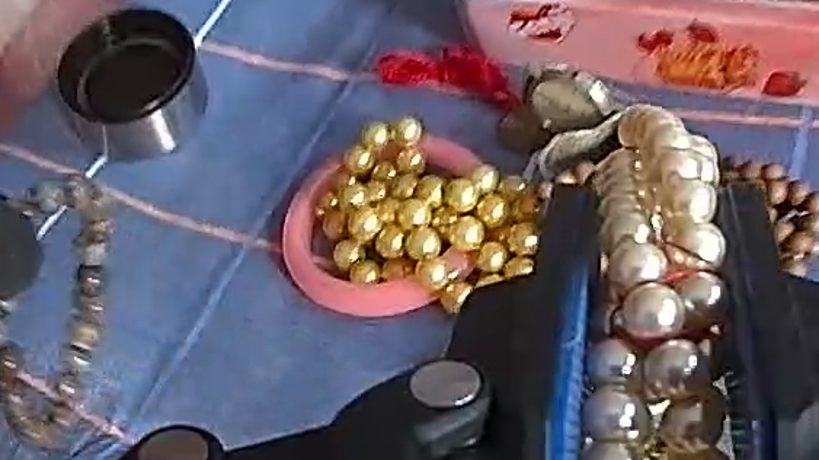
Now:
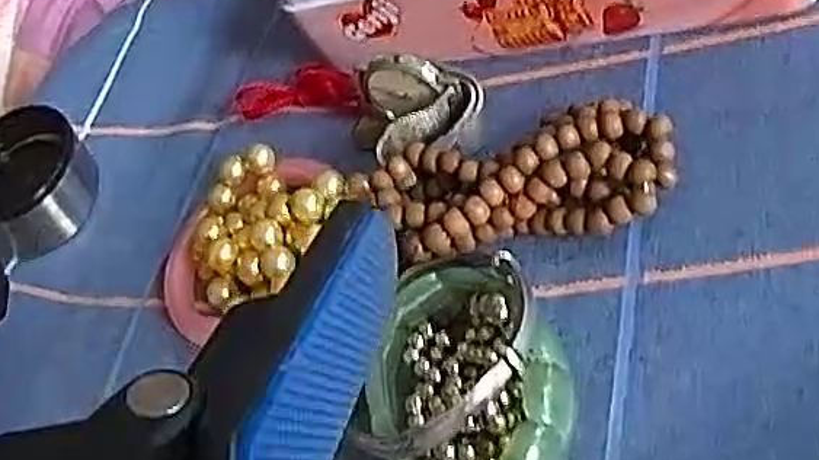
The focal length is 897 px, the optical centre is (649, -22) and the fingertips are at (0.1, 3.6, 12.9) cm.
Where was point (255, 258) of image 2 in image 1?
[400, 234]
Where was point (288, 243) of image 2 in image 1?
[437, 228]
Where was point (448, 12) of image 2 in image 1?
[622, 37]
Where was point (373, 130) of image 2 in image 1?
[524, 132]
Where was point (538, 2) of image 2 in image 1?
[712, 52]
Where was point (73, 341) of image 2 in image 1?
[164, 261]
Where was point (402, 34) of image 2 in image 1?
[567, 44]
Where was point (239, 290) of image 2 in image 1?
[372, 259]
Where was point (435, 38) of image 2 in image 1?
[598, 56]
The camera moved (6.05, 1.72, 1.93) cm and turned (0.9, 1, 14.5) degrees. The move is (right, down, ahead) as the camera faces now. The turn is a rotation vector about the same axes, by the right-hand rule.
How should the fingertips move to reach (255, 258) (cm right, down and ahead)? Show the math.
Same point in image 1: (400, 234)
Lens distortion: too large to triangulate
Depth by eye ~ 24.8 cm
Right of the camera ~ -12.2 cm
Down from the camera ~ 8.6 cm
Offset = (right, down, depth) - fingertips = (-12.2, 8.6, 24.8) - (0.1, 3.6, 12.9) = (-12.3, 5.0, 11.9) cm
Between the fingers? no
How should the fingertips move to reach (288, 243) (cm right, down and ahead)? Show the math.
Same point in image 1: (437, 228)
Lens distortion: too large to triangulate
Depth by eye ~ 25.2 cm
Right of the camera ~ -11.1 cm
Down from the camera ~ 8.2 cm
Offset = (right, down, depth) - fingertips = (-11.1, 8.2, 25.2) - (0.1, 3.6, 12.9) = (-11.2, 4.6, 12.3) cm
Between the fingers? no
